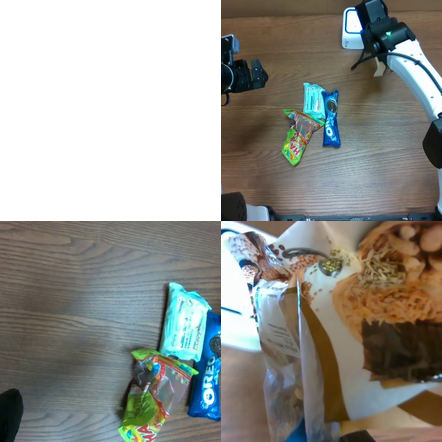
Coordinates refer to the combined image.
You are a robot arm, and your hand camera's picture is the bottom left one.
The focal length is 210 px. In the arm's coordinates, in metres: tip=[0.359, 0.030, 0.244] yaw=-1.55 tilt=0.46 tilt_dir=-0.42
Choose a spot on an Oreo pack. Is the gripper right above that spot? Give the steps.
Oreo pack: at (212, 369)
Spot straight below the gripper: (95, 343)
Offset right in the picture ≈ 0.195 m
Offset up in the picture ≈ -0.044 m
Picture right, in the arm's axes = (cos(yaw), sin(yaw)) = (cos(-1.55), sin(-1.55)) = (0.021, -1.000)
Picture up, in the arm's axes = (-sin(yaw), cos(yaw)) = (1.000, 0.021)
Move = offset right × picture right + offset up × picture up = 0.195 × (0.021, -1.000) + (-0.044) × (1.000, 0.021) = (-0.040, -0.196) m
Goal = tip + move = (0.359, 0.030) + (-0.040, -0.196) = (0.319, -0.166) m
Distance to move = √((-0.040)² + (-0.196)²) = 0.200 m
Lined up (within 0.02 m)? 0.200 ≥ 0.02, so no
